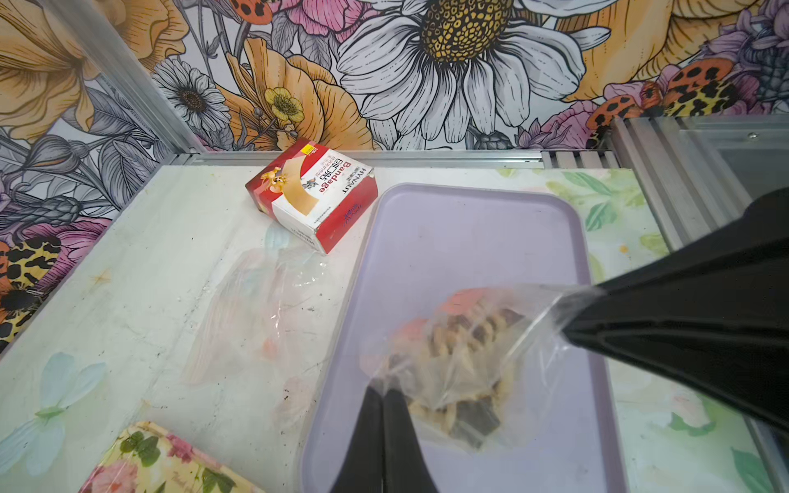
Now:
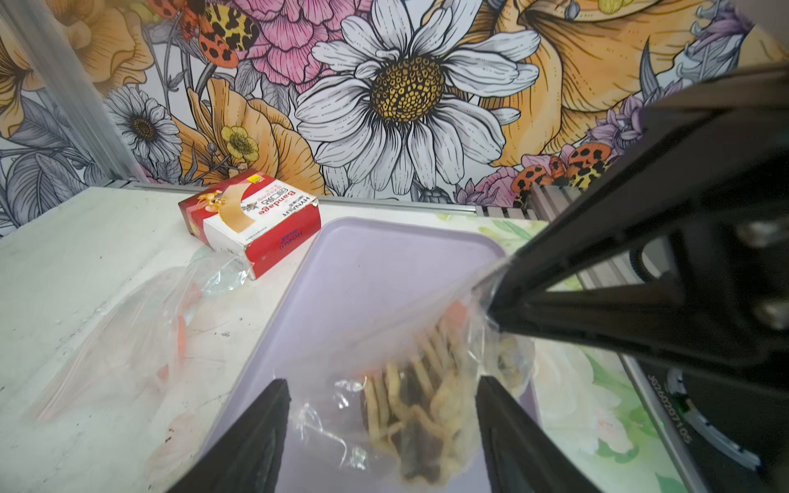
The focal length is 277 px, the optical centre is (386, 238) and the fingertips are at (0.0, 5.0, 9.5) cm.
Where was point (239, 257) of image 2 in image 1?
[310, 239]
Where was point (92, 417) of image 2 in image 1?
[226, 378]
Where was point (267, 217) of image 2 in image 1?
[328, 195]
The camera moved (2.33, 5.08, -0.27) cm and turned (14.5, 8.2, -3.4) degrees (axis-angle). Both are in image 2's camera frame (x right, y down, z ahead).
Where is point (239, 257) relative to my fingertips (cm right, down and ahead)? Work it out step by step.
In image 1: (310, 239)
Lens distortion: small
Without the rotation = (310, 239) rotated by (-14.5, -8.2, 3.4) degrees = (260, 307)
Disparity in y = 307 - 257 = 50 px
Pixels from centre = 307 - 238 = 69 px
Depth = (focal length * move down - pixels from centre * move ahead) / disparity = (277 * 5.08 - 69 * (-0.27)) / 50 = (1407.16 - (-18.63)) / 50 = 1425.79 / 50 = 28.5 cm
Right of the camera: about -15.0 cm
Down from the camera: about 1.8 cm
From the fingertips = (right, down, depth) - fingertips = (-15.0, 1.8, 28.5) - (0.0, 5.0, 9.5) = (-15.0, -3.2, 19.0) cm
Is that point where the fingertips would close? no
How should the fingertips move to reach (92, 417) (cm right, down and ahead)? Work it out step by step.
In image 1: (226, 378)
Lens distortion: small
Without the rotation = (226, 378) rotated by (-14.5, -8.2, 3.4) degrees = (114, 492)
Disparity in y = 492 - 417 = 75 px
Pixels from centre = 492 - 238 = 254 px
Depth = (focal length * move down - pixels from centre * move ahead) / disparity = (277 * 5.08 - 254 * (-0.27)) / 75 = (1407.16 - (-68.58)) / 75 = 1475.74 / 75 = 19.7 cm
Right of the camera: about -20.9 cm
Down from the camera: about 12.0 cm
From the fingertips = (right, down, depth) - fingertips = (-20.9, 12.0, 19.7) - (0.0, 5.0, 9.5) = (-20.9, 7.0, 10.2) cm
Is that point where the fingertips would close? no
